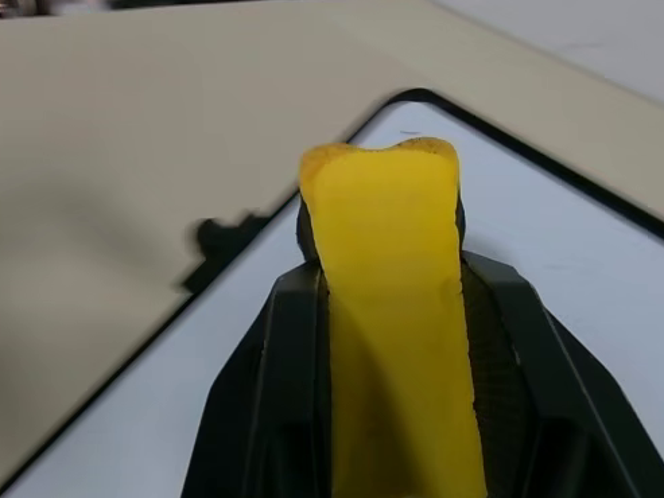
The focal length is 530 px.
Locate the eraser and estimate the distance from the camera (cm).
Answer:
[393, 338], 8.8 cm

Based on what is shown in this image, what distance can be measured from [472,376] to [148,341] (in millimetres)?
93

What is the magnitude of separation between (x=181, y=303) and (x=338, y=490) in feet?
0.256

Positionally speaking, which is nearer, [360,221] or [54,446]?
[360,221]

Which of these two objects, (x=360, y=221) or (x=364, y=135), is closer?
(x=360, y=221)

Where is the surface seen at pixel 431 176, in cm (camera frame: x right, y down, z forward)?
(1.8, -1.3, 9.6)

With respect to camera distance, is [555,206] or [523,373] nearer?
[523,373]

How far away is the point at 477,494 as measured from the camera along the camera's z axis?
0.085 m

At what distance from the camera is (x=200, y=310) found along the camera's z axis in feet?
0.482

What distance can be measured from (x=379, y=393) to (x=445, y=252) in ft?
0.086

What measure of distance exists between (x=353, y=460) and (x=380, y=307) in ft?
0.082

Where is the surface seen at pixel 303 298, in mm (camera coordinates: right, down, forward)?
(-4, 8, 83)

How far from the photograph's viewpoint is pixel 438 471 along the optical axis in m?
0.086

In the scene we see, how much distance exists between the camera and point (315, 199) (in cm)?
9.6

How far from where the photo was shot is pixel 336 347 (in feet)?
0.291

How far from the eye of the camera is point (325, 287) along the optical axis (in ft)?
0.299

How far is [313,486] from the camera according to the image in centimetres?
6.6

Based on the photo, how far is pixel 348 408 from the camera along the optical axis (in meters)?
0.088
